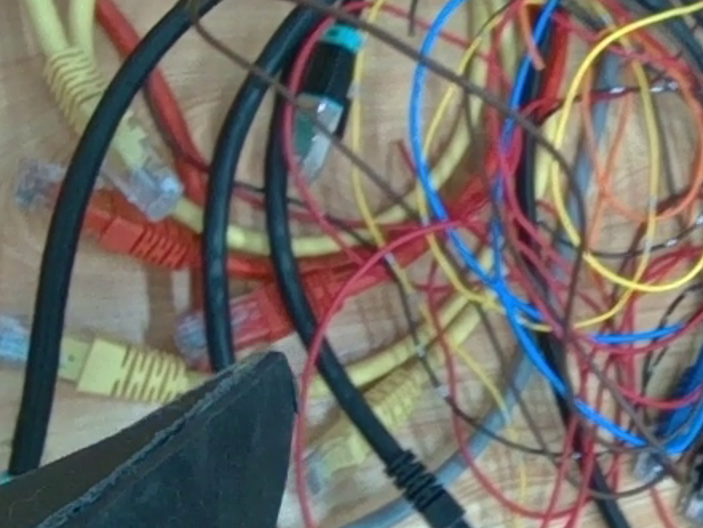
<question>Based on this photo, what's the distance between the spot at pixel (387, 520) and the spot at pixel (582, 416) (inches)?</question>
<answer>It's about 2.9in.</answer>
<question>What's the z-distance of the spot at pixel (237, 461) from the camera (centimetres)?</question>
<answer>Estimated at 12.9cm.</answer>
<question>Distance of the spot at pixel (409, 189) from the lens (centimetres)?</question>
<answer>31.2cm from the camera.</answer>
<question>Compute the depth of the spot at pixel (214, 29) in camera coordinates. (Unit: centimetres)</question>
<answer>29.3cm or so.</answer>
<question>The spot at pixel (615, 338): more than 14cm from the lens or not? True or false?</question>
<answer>True.</answer>
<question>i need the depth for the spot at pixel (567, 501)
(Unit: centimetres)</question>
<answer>That's 32.3cm.</answer>
